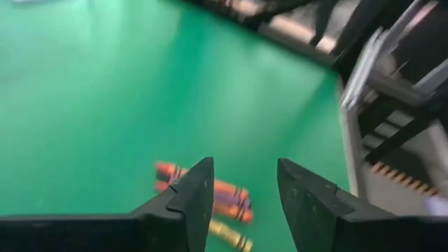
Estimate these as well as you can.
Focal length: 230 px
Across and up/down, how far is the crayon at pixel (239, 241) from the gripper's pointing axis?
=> 1 millimeter right, 98 millimeters down.
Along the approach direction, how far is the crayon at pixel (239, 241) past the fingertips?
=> 49 millimeters.
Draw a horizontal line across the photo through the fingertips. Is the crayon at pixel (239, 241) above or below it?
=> The crayon at pixel (239, 241) appears below the fingertips in the photo.
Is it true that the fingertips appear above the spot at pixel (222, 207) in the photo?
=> Yes.
